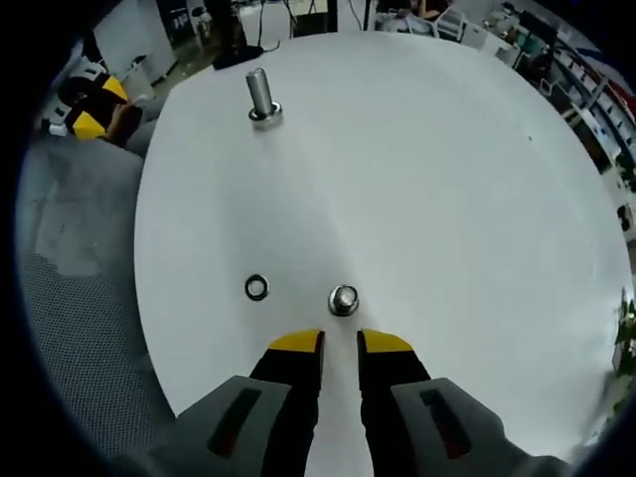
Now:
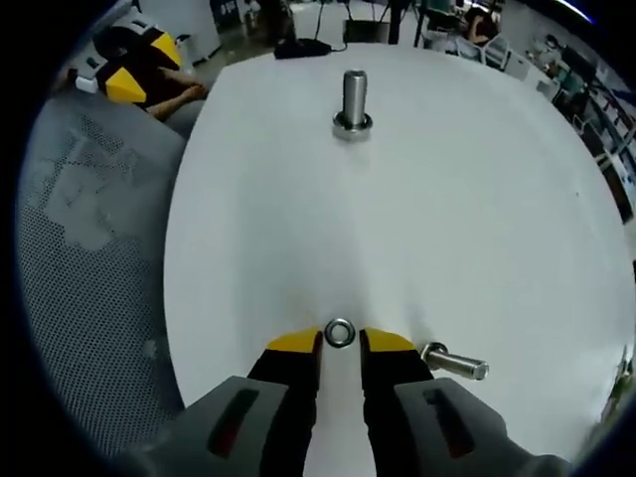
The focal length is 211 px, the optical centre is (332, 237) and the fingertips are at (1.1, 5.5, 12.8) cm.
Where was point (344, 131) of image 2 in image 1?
[258, 122]
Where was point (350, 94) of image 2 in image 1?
[255, 90]
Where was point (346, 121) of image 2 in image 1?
[259, 113]
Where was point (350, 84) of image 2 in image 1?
[253, 82]
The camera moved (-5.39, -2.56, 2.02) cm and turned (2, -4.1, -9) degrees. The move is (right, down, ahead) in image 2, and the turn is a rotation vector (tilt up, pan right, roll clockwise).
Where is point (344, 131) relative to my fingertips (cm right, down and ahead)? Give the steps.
Same point in image 1: (258, 122)
Lens distortion: too large to triangulate
Estimated depth ≈ 17.3 cm
Right of the camera ≈ 1.0 cm
Down from the camera ≈ -9.6 cm
Offset = (right, down, depth) − fingertips = (1.0, -9.6, 17.3) − (1.1, 5.5, 12.8) = (-0.1, -15.1, 4.5) cm
Between the fingers? no
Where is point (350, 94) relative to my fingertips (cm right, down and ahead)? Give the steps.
Same point in image 1: (255, 90)
Lens distortion: too large to triangulate
Estimated depth ≈ 14.3 cm
Right of the camera ≈ 1.4 cm
Down from the camera ≈ -11.7 cm
Offset = (right, down, depth) − fingertips = (1.4, -11.7, 14.3) − (1.1, 5.5, 12.8) = (0.3, -17.2, 1.5) cm
Between the fingers? no
